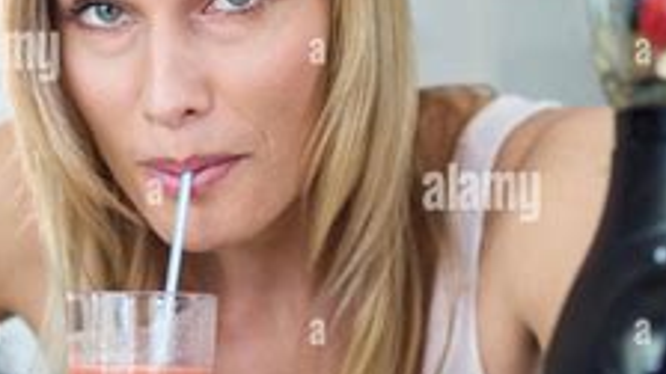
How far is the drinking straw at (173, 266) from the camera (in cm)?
115.8
